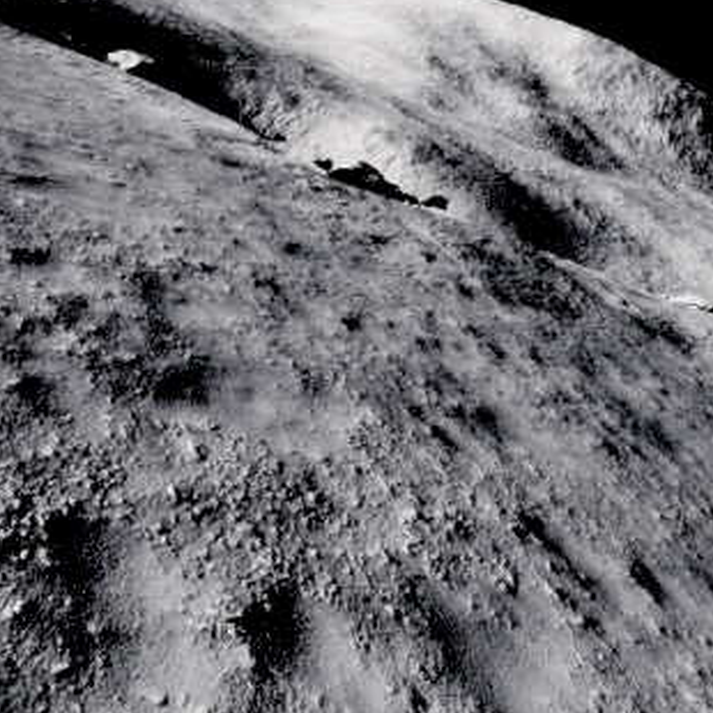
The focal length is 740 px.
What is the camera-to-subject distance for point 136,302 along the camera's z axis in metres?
6.31

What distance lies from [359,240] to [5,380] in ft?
33.5

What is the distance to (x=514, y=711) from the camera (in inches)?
155

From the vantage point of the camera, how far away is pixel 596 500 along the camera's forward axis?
782 cm

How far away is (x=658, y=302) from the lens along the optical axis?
87.9ft

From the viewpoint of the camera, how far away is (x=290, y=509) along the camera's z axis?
4.58 metres

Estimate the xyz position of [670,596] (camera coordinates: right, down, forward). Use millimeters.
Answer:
(2444, 1936, 6537)

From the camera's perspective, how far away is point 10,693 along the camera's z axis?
240 cm

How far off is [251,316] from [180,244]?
165cm

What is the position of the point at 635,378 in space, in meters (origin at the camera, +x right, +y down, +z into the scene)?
(4.72, 0.38, 14.10)

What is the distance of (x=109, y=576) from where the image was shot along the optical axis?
3185mm

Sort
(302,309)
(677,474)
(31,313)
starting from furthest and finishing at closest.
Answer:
(677,474) → (302,309) → (31,313)

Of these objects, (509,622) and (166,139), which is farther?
(166,139)

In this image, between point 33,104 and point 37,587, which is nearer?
point 37,587

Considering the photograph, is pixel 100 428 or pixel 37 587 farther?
pixel 100 428

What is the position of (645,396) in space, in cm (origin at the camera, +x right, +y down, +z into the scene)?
(456, 65, 1318)

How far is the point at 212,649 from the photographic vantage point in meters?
3.15

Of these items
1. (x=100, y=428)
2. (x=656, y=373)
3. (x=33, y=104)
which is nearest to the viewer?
(x=100, y=428)

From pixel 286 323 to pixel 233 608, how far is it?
4.64m

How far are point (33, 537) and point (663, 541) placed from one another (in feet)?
20.9

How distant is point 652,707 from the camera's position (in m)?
4.76

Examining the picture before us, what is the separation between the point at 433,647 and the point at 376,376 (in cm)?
400

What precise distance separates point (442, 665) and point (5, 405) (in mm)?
2745
